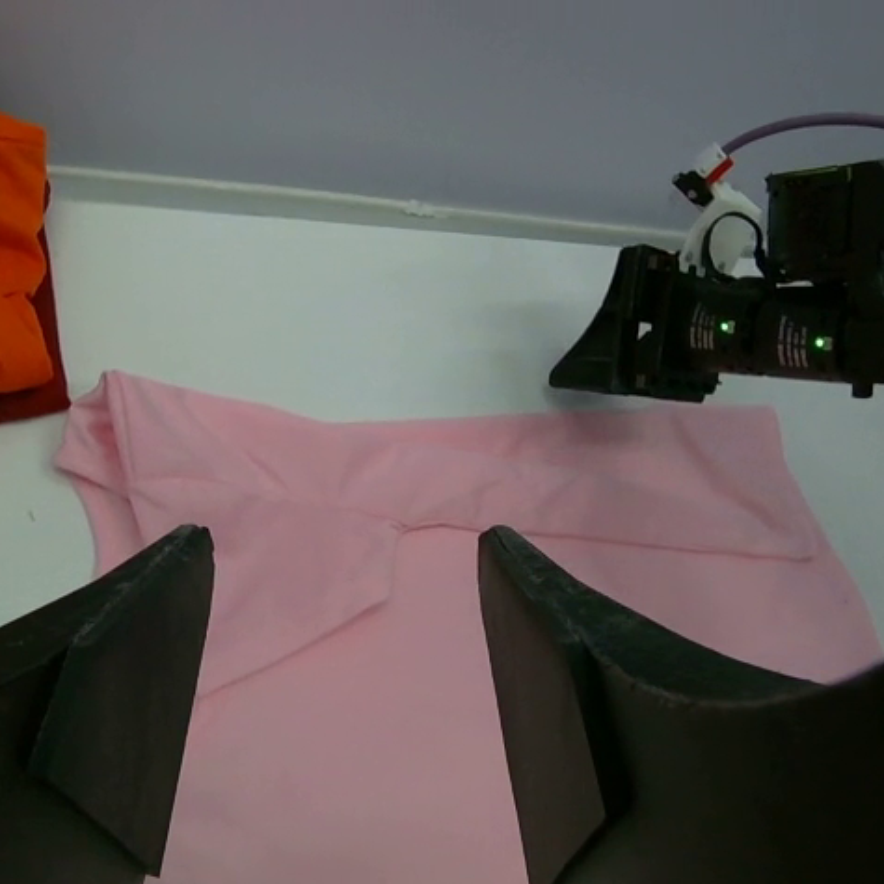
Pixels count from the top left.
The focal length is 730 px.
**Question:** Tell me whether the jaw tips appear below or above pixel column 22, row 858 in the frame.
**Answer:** Above

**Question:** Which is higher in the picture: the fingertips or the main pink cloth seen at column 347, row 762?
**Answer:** The fingertips

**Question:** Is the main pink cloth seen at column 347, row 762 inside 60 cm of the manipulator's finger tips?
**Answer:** Yes

